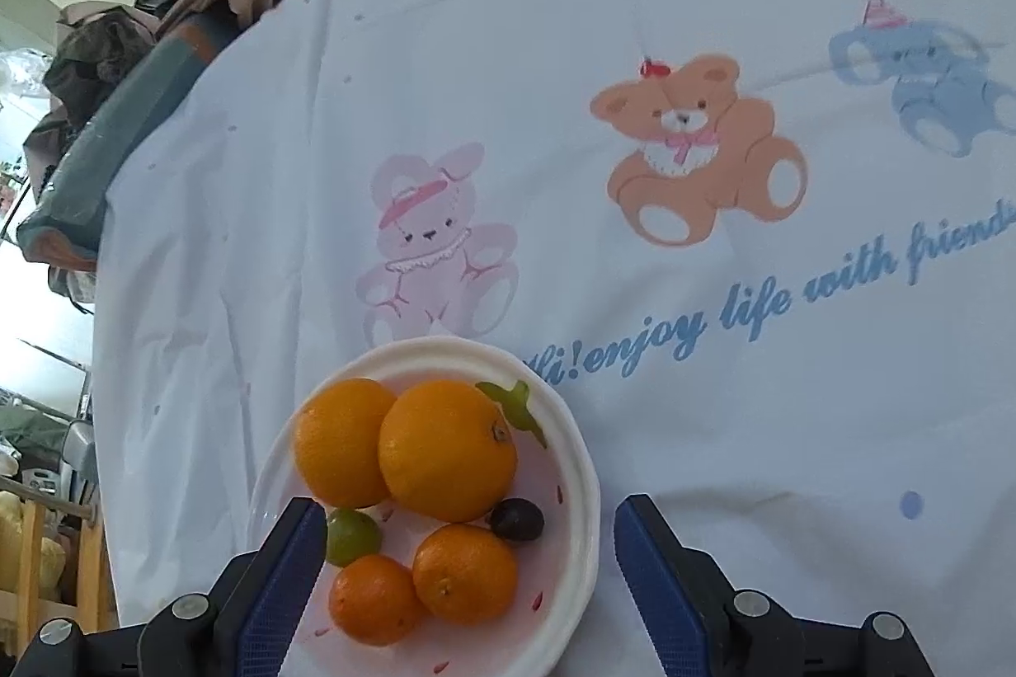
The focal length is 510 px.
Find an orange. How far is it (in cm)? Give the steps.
Location: (446, 441)
Edge pixels: (447, 379), (447, 521)
Span in the image = 521 - 379 = 142 px
True span ≈ 6.0 cm
Distance from the camera = focal length * true span / span in the image = 510 * 6.0 / 142 = 21.5 cm
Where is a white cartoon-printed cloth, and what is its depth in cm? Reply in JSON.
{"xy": [794, 173], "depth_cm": 19.3}
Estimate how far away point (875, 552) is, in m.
0.129
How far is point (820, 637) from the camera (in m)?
0.065
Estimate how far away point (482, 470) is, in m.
0.203
